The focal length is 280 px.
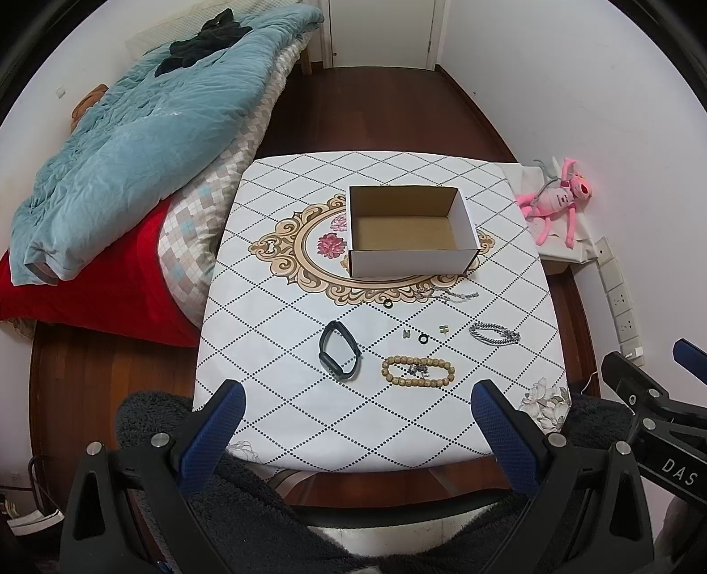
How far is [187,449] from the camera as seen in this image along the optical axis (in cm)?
6.0

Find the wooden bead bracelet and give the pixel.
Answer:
(418, 372)

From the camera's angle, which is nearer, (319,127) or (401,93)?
(319,127)

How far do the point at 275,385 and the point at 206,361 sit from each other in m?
0.112

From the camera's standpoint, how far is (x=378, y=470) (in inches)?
11.50

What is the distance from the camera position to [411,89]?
1.533m

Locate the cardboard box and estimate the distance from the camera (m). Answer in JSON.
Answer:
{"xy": [410, 230], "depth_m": 0.433}

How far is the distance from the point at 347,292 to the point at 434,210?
20.3 cm

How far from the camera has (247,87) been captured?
0.523 meters

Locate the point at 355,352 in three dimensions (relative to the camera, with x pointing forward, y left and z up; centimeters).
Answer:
(34.6, -0.2, -8.5)

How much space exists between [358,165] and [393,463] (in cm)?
51.2

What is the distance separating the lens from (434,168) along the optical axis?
0.507m

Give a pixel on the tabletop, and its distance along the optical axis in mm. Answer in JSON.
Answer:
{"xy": [274, 356], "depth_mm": 352}

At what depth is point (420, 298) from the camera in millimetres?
385

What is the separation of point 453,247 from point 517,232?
0.497 ft

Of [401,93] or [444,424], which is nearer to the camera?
[444,424]

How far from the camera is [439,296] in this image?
0.385m

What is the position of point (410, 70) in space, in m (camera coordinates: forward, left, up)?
(1.738, -0.461, 1.828)

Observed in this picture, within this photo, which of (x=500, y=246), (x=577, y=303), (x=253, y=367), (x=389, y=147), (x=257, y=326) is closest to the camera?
(x=253, y=367)

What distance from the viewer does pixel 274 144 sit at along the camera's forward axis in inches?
48.49
